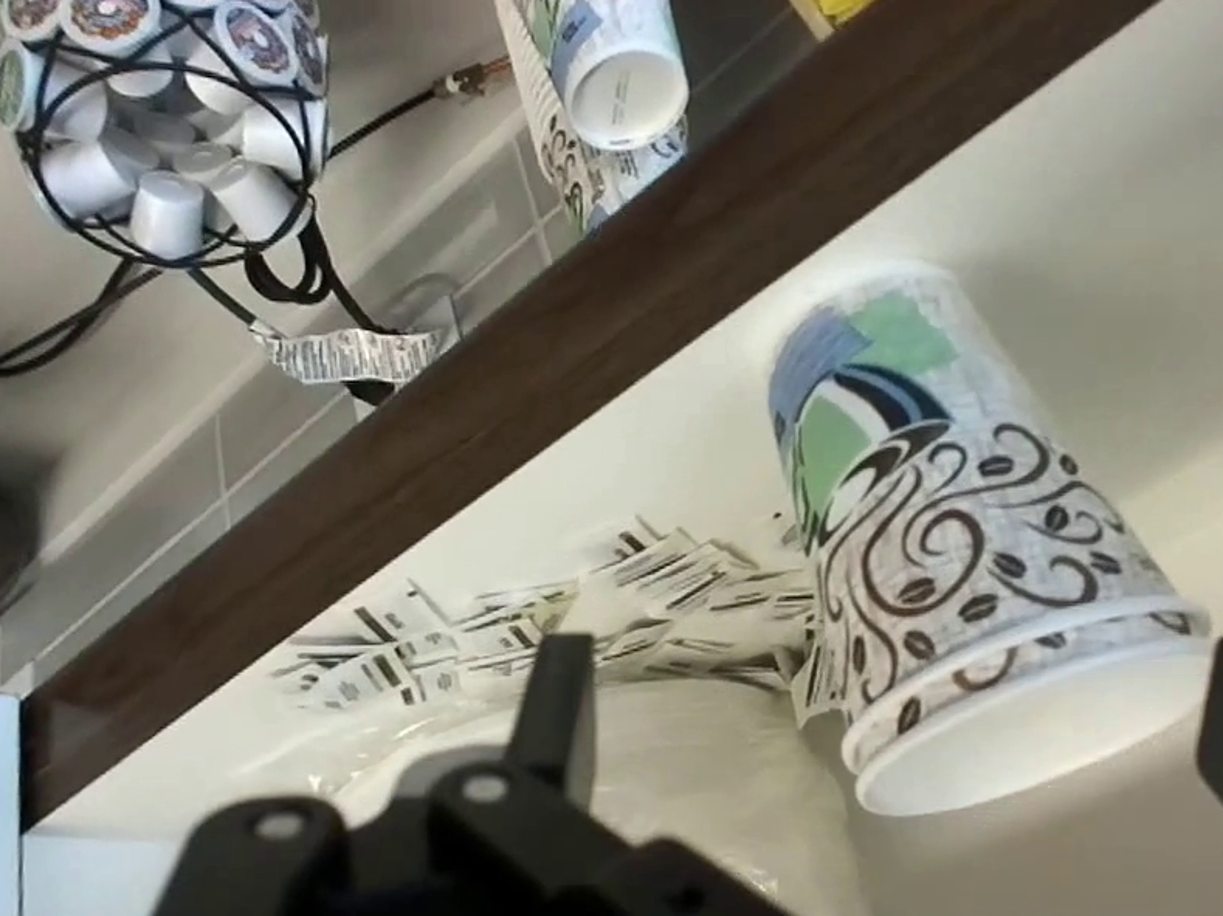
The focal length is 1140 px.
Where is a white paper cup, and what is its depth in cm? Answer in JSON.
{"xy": [617, 56], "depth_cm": 52.9}
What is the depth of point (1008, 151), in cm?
27.5
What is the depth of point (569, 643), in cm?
15.3
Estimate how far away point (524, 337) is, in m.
0.34
